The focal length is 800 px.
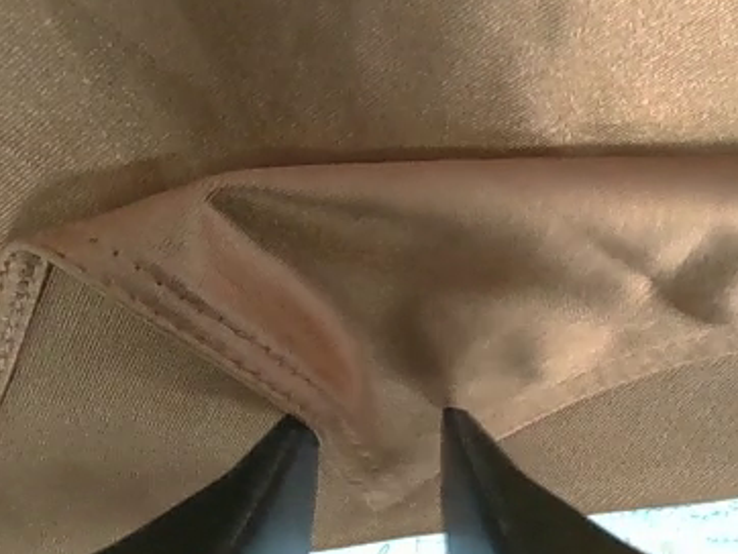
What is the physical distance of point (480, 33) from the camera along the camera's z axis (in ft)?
0.372

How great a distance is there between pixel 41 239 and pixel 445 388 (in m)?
0.073

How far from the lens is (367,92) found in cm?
11.7

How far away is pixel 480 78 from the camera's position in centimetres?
11.7

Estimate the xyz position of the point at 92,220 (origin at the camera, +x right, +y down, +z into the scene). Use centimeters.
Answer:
(-4.2, -0.8, 12.3)

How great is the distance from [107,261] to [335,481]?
0.068 m

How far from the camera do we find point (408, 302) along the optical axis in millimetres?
136

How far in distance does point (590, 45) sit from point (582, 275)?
1.48 inches

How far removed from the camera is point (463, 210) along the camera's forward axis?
12.5cm

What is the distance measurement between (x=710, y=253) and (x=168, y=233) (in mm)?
87

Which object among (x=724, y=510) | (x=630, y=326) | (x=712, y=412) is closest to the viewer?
(x=630, y=326)

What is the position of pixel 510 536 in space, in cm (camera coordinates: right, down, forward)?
(1.5, 2.8, 8.4)

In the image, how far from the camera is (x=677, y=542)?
7.64 inches

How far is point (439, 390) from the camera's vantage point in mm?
146

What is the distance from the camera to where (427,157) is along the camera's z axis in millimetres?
124

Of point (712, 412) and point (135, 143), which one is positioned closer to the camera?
point (135, 143)

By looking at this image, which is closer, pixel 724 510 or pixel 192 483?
pixel 192 483

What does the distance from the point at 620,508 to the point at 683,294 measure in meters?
0.065

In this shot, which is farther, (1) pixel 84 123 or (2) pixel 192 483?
(2) pixel 192 483

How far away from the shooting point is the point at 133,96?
0.115m

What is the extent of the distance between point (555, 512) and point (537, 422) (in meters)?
0.068

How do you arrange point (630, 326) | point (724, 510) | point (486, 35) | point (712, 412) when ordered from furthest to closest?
1. point (724, 510)
2. point (712, 412)
3. point (630, 326)
4. point (486, 35)

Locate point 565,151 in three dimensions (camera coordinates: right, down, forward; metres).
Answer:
(0.031, -0.019, 0.126)
